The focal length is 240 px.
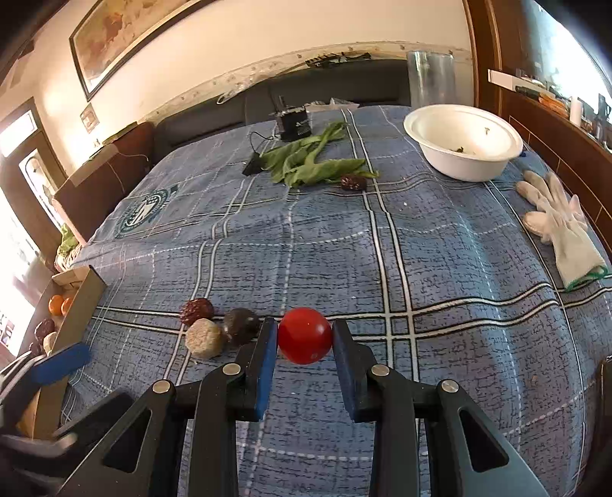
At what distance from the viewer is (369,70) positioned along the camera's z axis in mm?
819

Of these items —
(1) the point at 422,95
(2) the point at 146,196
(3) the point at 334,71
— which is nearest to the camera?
(1) the point at 422,95

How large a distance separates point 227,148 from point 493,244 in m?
0.495

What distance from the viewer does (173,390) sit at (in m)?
0.063

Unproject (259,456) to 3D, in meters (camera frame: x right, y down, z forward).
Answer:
(-0.024, 0.108, 0.097)

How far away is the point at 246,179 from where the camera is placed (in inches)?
12.10

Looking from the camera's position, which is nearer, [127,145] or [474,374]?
[474,374]

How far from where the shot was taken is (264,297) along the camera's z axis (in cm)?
17.1

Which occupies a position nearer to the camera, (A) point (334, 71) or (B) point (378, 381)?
(B) point (378, 381)

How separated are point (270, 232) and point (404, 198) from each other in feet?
0.433

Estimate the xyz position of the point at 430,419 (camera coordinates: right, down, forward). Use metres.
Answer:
(0.045, 0.055, 0.061)

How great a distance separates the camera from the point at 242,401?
0.066m

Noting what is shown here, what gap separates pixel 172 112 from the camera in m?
1.306

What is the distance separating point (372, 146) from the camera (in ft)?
0.976

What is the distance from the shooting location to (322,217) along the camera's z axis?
0.207 m

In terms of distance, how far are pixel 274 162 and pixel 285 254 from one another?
180 millimetres

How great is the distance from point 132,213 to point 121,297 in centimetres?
23.6

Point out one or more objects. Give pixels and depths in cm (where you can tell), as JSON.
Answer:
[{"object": "white glove", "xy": [558, 225]}, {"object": "dark fruit", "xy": [240, 325], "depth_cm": 14.3}, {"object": "white bowl", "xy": [464, 143], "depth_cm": 22.7}, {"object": "clear jar", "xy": [430, 78]}, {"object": "blue checked cloth", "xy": [421, 249], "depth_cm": 15.5}, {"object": "red round fruit", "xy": [305, 336], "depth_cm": 11.3}]
